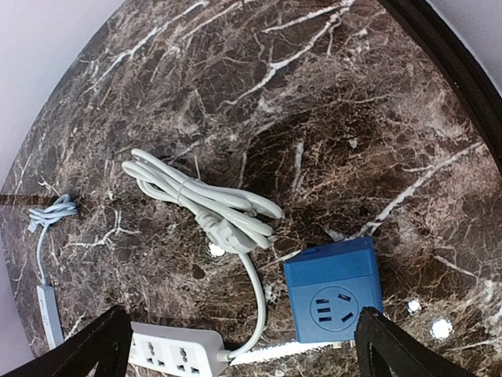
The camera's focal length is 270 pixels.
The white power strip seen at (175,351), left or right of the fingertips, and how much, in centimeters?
Left by 7.2 cm.
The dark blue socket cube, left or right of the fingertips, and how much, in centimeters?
Right by 5.3 cm.
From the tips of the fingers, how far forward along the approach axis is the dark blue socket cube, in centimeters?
5.1 cm.
